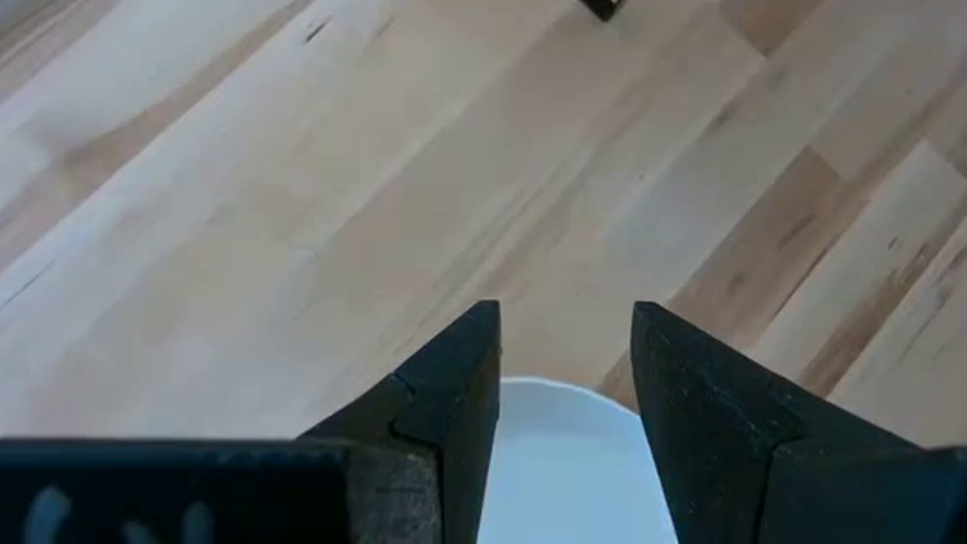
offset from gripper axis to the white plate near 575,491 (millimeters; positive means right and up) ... [+14, -145]
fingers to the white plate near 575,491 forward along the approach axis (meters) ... 0.11
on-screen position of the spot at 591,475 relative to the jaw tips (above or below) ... below
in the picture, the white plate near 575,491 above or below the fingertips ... below
